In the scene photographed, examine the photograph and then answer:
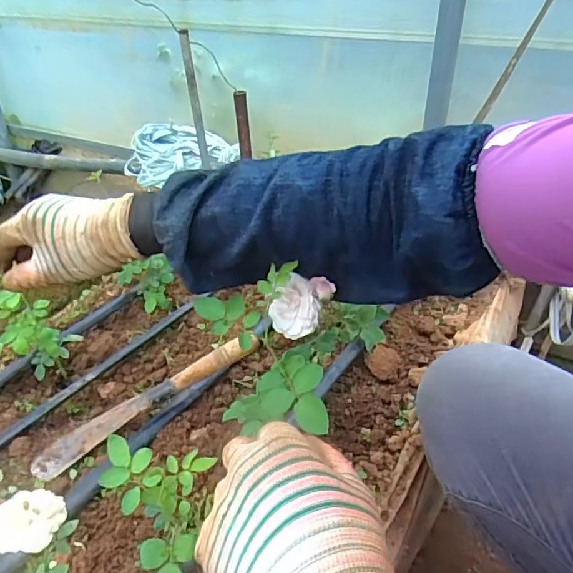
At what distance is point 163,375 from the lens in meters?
0.68

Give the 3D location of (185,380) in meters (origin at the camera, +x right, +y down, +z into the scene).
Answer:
(-0.116, 0.107, 0.574)

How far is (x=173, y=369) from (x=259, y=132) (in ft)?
1.80

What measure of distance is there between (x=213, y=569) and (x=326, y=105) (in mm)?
929

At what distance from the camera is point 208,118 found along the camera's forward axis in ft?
3.94

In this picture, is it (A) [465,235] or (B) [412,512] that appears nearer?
(A) [465,235]

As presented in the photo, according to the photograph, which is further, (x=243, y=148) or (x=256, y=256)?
(x=243, y=148)

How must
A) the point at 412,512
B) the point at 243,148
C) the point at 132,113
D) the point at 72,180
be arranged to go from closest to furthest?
the point at 412,512, the point at 243,148, the point at 132,113, the point at 72,180

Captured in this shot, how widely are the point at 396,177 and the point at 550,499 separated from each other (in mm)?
325

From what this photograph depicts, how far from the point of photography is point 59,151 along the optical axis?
1.48 m

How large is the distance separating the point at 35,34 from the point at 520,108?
3.886 feet

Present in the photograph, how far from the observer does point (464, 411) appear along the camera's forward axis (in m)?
0.51

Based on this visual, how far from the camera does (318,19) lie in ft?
3.01

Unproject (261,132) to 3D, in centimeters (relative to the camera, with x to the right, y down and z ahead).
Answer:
(-5.1, -31.2, 101.8)

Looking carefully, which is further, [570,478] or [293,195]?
[570,478]

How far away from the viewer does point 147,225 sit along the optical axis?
418 mm

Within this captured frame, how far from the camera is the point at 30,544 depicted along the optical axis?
12.34 inches

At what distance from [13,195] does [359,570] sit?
1.70m

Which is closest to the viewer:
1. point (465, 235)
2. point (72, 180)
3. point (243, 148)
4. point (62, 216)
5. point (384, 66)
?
point (465, 235)

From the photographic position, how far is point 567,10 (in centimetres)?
72.3

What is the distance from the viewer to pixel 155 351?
70.1 centimetres

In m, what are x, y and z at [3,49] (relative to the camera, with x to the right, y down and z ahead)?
(-0.778, -0.651, 1.382)

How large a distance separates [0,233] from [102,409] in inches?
10.78
